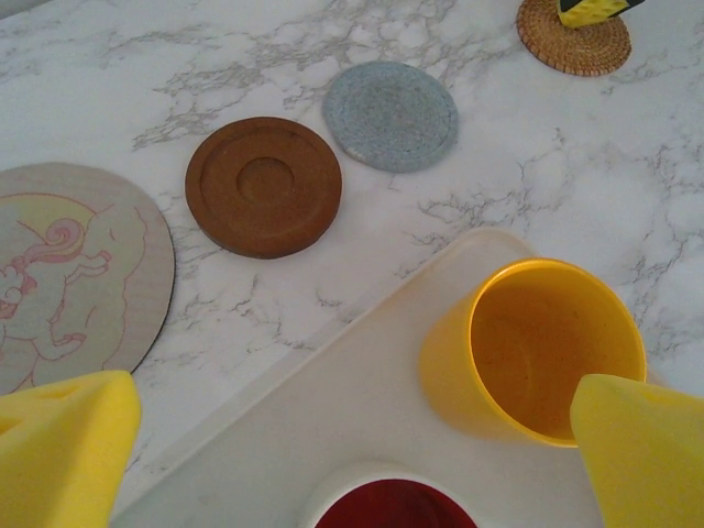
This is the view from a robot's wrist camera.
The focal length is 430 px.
Say someone nudges the yellow cup straight away from the middle of the picture. Would it slide left or right?

right

Dragging the moon-print coaster located at x=86, y=253 to the right in the image: toward the centre or away from the centre?

toward the centre

Sharing only one half of the picture, left or right, which half would mostly show the yellow cup?

right

